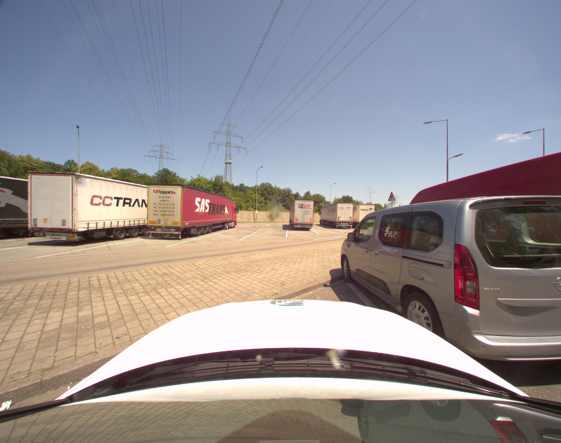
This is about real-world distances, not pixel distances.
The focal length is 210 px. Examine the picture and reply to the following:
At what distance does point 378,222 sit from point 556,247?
1.92 m

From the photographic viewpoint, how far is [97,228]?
12.8 metres

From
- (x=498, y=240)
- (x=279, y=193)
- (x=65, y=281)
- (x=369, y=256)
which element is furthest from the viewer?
(x=279, y=193)

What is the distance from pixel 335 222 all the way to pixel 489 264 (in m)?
31.9

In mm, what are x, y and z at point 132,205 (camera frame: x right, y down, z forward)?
(-11333, -1078, 15620)

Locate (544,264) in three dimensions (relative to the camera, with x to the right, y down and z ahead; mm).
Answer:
(2533, 425, 2042)

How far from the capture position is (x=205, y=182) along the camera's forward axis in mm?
44189

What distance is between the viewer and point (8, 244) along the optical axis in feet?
39.0

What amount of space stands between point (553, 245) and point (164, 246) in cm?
1451

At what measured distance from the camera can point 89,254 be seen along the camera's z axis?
9.78 m

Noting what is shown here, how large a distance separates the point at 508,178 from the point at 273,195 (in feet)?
181

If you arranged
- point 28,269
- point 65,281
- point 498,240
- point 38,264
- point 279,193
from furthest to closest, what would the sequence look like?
1. point 279,193
2. point 38,264
3. point 28,269
4. point 65,281
5. point 498,240

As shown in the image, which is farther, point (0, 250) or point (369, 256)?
point (0, 250)

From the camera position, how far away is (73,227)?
37.5 feet

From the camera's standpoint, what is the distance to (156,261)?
304 inches

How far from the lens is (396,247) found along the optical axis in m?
2.99

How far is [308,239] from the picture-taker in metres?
16.8

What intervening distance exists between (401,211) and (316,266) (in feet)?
12.2

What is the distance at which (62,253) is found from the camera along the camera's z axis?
977cm

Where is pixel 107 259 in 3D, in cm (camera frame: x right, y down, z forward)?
(-692, 152, 819)

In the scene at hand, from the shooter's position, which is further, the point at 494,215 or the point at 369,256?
the point at 369,256

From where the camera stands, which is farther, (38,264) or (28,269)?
(38,264)

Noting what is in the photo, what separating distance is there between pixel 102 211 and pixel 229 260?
447 inches
